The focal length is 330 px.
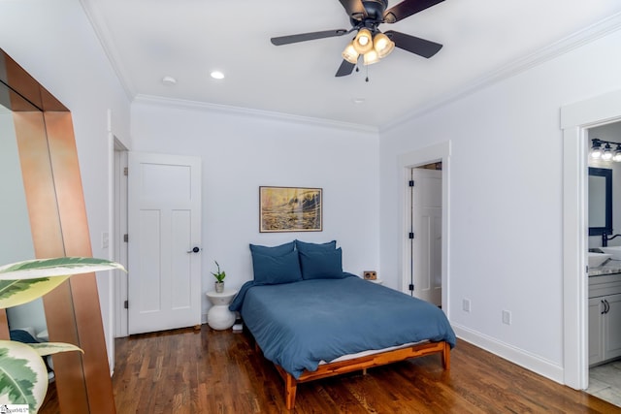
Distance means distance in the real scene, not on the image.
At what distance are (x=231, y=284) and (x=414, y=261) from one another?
2.40 meters

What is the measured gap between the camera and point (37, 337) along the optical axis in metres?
1.19

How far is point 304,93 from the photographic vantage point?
11.5 feet

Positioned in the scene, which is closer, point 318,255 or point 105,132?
point 105,132

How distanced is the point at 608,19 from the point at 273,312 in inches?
126

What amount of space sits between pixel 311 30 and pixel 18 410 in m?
2.45

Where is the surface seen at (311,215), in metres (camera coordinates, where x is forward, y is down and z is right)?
(4.43, 0.12, 0.02)

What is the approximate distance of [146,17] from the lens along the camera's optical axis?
220 cm

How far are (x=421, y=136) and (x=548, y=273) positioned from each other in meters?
2.06

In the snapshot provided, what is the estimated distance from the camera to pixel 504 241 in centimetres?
298

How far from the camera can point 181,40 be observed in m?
2.47

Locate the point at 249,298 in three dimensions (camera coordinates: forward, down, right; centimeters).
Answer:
(332, 93, -62)

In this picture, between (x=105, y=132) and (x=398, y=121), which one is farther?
(x=398, y=121)

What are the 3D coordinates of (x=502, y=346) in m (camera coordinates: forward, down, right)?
(2.96, 1.27, 1.74)

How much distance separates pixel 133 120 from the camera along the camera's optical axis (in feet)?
11.9

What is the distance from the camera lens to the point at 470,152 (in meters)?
3.33

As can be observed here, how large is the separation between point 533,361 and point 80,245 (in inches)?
133

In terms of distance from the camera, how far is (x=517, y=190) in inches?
113

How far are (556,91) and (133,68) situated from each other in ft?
11.7

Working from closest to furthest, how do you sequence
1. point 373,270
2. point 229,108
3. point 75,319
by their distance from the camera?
point 75,319
point 229,108
point 373,270

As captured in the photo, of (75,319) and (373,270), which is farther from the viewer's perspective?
(373,270)

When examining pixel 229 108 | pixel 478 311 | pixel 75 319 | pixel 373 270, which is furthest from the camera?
pixel 373 270

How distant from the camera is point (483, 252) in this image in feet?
10.4
